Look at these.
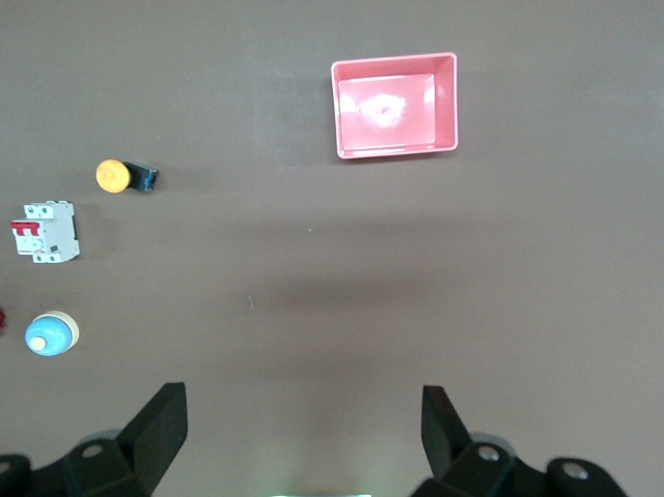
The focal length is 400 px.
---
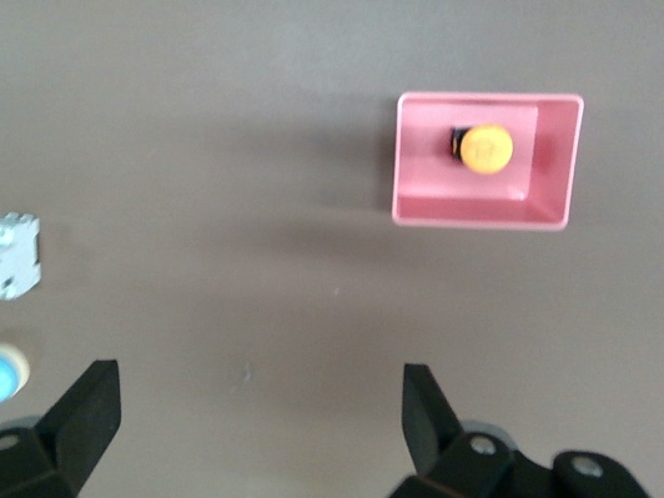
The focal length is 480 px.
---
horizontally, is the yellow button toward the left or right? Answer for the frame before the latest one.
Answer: left
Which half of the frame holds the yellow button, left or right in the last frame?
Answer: right
